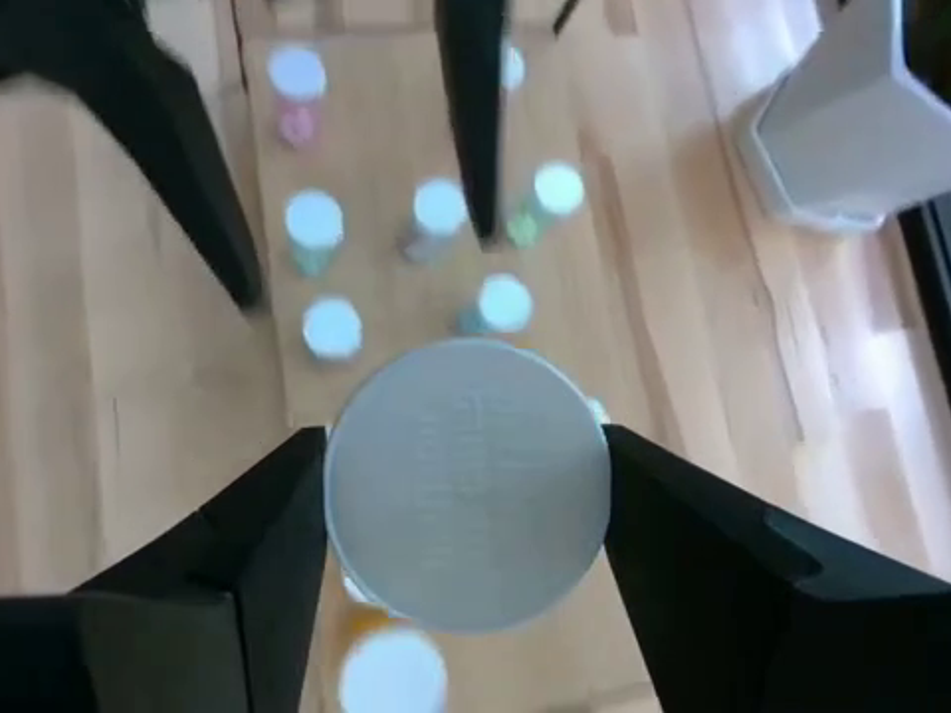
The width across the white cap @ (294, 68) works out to 27 millimetres.
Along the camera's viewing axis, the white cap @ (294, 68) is 313 millimetres out.
